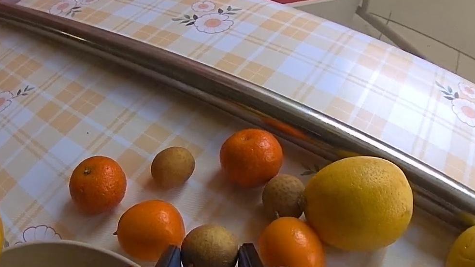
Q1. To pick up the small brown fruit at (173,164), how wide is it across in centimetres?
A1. roughly 3.0 centimetres

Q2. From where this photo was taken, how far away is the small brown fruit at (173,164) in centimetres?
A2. roughly 23.1 centimetres

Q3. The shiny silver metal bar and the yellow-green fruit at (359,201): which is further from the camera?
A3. the shiny silver metal bar

